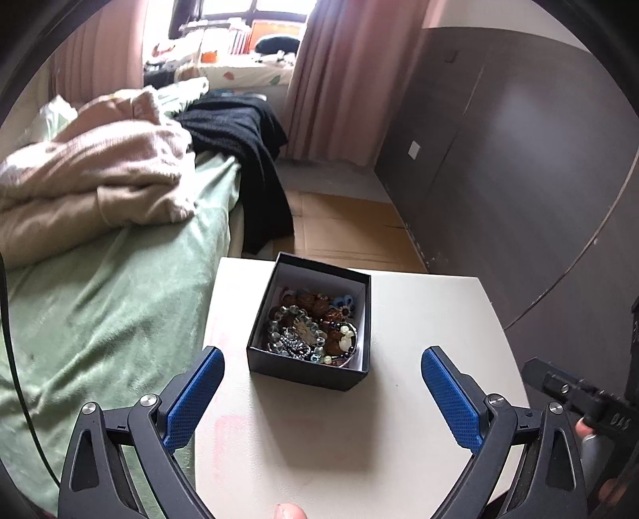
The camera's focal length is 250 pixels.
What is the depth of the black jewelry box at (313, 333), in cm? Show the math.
Real size: about 12.7 cm
Edge pixels: (301, 383), (331, 265)
Apparent size = sqrt((331 - 301)^2 + (383 - 265)^2) = 122 px
Depth = focal length * real size / apparent size = 250 * 12.7 / 122 = 26.0 cm
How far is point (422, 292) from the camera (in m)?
0.346
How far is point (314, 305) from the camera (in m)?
0.260
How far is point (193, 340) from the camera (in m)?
0.239
